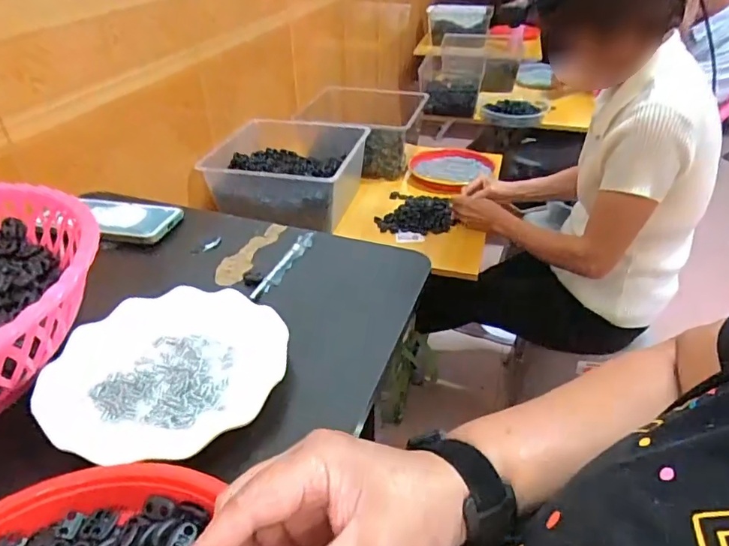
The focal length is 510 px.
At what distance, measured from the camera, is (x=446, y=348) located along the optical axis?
148.3 cm

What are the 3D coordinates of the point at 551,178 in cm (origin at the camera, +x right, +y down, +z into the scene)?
(41.2, -20.9, 112.7)

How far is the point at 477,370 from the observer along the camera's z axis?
4.522ft

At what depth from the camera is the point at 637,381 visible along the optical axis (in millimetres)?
346

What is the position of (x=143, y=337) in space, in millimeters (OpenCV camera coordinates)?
(-198, 57, 464)

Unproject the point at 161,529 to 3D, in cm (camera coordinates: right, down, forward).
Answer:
(-12.5, 15.8, 31.9)

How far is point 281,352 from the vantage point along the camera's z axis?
0.425 m

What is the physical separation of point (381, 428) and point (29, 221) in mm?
923

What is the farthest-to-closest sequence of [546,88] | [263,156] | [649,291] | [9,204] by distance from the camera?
1. [546,88]
2. [263,156]
3. [649,291]
4. [9,204]

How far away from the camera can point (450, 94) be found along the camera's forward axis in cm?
165.3

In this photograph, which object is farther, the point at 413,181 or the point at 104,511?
the point at 413,181

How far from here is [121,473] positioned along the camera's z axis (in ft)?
1.111

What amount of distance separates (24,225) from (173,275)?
0.543 feet

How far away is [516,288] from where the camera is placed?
107.7cm

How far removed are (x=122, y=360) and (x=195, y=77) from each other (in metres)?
0.743

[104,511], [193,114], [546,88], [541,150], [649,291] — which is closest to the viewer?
[104,511]

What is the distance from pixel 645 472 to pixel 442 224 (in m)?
0.904

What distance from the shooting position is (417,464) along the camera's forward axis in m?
0.258

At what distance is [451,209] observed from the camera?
1084mm

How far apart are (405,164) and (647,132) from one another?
62.0cm

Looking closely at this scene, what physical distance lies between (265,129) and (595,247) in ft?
2.470

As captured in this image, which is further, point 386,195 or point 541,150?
point 541,150

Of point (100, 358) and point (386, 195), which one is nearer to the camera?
point (100, 358)
